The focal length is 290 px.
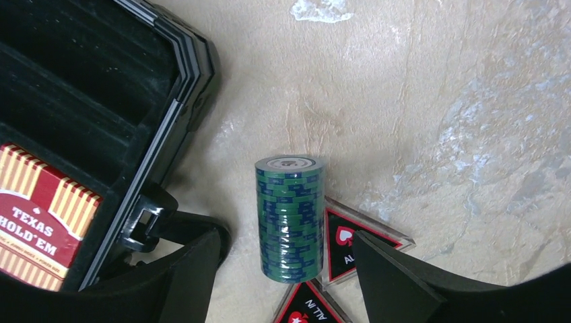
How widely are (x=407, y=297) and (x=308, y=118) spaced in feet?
0.397

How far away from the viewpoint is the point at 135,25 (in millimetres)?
135

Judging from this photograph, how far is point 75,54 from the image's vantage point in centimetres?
16.9

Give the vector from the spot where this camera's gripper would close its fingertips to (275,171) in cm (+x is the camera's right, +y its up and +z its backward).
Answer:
(-0.6, 3.3, -0.7)

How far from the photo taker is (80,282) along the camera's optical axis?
17.3 centimetres

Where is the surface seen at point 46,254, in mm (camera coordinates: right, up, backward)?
(-160, -59, -189)

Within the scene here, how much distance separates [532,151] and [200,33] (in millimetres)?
207

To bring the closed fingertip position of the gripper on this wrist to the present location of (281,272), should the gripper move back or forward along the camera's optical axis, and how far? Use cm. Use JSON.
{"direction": "forward", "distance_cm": 2.1}

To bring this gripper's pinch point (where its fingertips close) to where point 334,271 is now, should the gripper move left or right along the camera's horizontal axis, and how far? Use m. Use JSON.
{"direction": "right", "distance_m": 0.032}

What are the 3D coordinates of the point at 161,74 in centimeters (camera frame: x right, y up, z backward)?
(-7.5, 5.2, -16.7)

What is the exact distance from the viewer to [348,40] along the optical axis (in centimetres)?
16.6

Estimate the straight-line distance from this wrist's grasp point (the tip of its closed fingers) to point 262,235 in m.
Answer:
0.028

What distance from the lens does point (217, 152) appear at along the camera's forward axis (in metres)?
0.191

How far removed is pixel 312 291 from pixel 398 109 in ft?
0.449

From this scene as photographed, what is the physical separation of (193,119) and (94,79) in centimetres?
6.6

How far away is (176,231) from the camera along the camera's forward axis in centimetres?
17.1

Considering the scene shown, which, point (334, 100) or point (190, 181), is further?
point (190, 181)

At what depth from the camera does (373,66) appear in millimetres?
169

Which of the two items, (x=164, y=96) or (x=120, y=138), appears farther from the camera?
(x=120, y=138)

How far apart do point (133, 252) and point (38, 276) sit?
0.192ft

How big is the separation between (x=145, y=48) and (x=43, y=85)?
0.089 m

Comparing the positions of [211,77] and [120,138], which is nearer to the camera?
[211,77]

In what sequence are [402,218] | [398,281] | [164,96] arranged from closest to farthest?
[398,281] < [164,96] < [402,218]

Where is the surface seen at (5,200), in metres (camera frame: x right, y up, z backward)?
(-0.179, -0.022, -0.181)

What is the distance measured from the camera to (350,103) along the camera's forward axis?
17.5 centimetres

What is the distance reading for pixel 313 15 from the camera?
0.537 ft

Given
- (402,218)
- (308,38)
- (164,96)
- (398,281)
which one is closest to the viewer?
(398,281)
